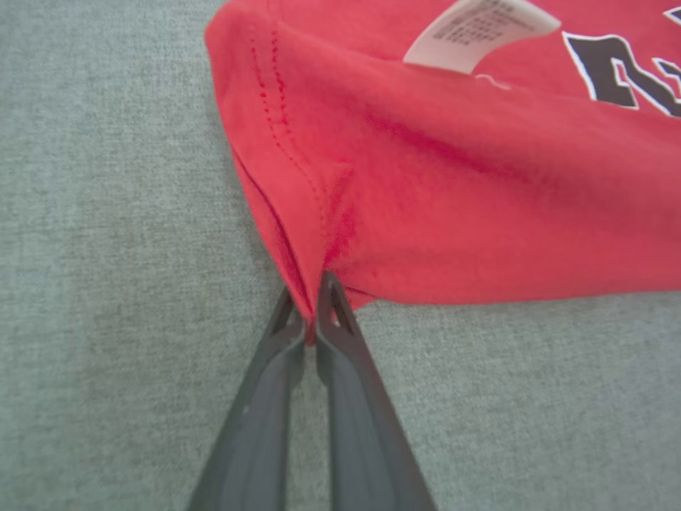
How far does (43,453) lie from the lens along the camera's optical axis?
0.072 m

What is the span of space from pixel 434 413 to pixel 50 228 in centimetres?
11.3

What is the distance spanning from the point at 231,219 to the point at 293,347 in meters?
0.041

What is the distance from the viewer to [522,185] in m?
0.114

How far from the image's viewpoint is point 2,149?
82mm

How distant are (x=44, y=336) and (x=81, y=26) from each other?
0.313 feet

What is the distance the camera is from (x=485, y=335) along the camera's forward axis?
106mm

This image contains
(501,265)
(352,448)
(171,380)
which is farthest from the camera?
(501,265)

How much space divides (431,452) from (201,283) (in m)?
0.076

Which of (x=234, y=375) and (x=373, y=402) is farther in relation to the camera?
(x=234, y=375)

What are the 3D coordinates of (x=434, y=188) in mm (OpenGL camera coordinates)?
(28, 21, -108)

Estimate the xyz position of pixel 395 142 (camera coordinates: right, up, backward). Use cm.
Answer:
(1.7, 3.5, -10.8)

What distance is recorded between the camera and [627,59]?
0.154 metres

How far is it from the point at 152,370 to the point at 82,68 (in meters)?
0.091

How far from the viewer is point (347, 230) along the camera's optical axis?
0.325 feet

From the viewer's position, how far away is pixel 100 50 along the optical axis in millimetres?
95

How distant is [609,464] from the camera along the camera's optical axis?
112mm

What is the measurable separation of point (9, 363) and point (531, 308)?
143 millimetres

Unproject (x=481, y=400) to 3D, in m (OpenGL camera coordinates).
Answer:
(0.039, -0.041, -0.102)

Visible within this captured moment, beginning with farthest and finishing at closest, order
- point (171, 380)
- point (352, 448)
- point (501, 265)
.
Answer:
point (501, 265), point (171, 380), point (352, 448)

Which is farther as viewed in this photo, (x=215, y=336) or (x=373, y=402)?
(x=215, y=336)

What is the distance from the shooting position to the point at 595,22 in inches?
6.17

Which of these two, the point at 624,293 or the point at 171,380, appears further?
the point at 624,293
